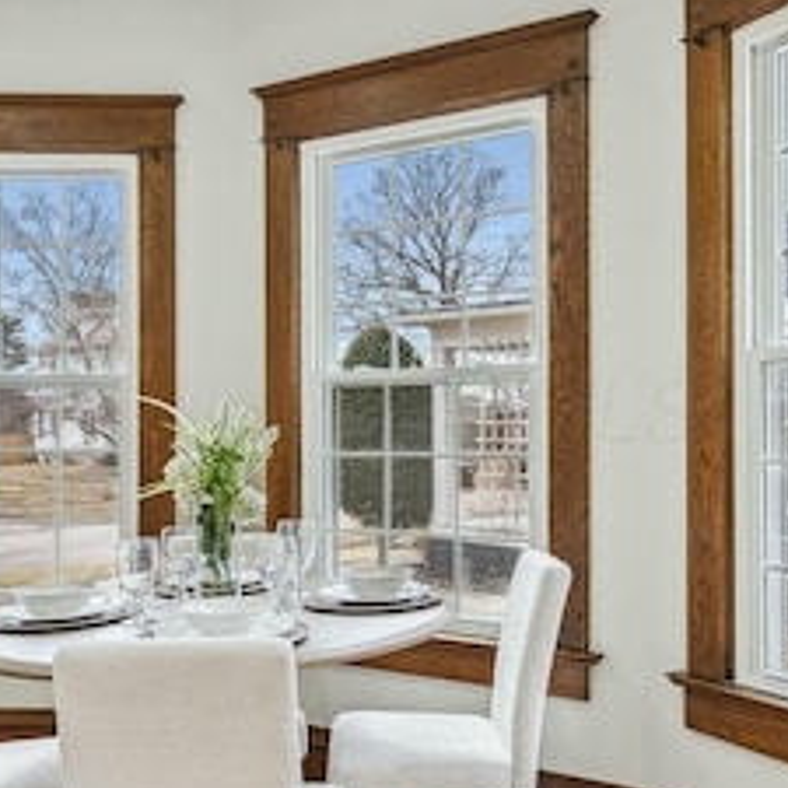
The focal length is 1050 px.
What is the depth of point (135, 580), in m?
2.47
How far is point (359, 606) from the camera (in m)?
2.67
